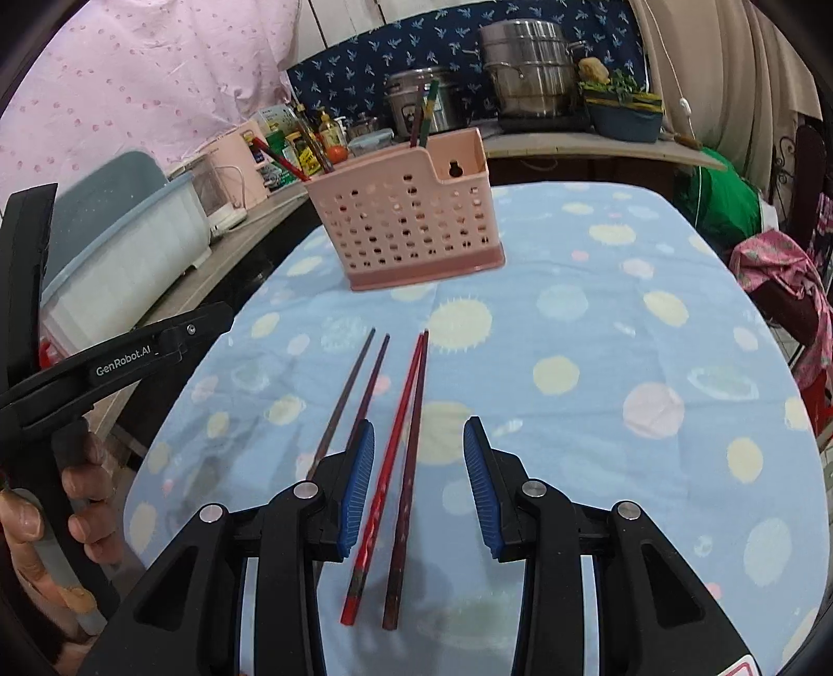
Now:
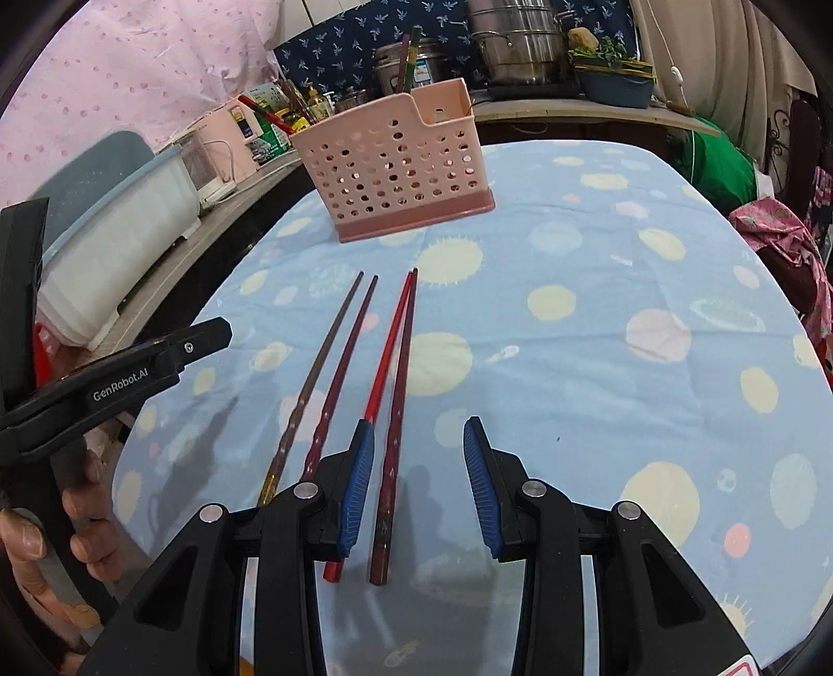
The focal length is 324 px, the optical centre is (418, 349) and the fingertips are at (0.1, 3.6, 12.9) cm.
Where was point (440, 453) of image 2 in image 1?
[448, 520]
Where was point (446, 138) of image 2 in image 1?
[460, 194]
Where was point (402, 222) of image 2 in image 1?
[413, 275]
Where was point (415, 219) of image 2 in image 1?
[427, 273]
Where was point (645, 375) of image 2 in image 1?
[638, 450]
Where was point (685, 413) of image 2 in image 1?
[671, 486]
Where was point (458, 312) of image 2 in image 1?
[468, 381]
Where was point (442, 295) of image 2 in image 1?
[452, 361]
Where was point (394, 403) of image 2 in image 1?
[405, 470]
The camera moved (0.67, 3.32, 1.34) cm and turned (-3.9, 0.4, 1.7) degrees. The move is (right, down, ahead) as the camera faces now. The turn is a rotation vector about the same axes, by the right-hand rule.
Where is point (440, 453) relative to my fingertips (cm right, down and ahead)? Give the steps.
In image 1: (448, 520)
Lens distortion: too large to triangulate
Depth by eye ≈ 16.5 cm
Right of the camera ≈ 1.1 cm
Down from the camera ≈ 5.5 cm
Offset = (right, down, depth) - fingertips = (1.1, 5.5, 16.5) - (0.1, 3.6, 12.9) = (1.0, 1.9, 3.6) cm
Between the fingers? no
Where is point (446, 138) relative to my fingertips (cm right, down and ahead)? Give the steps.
In image 1: (460, 194)
Lens distortion: too large to triangulate
Depth by eye ≈ 25.7 cm
Right of the camera ≈ 2.7 cm
Down from the camera ≈ -20.0 cm
Offset = (right, down, depth) - fingertips = (2.7, -20.0, 25.7) - (0.1, 3.6, 12.9) = (2.6, -23.6, 12.8) cm
Between the fingers? no
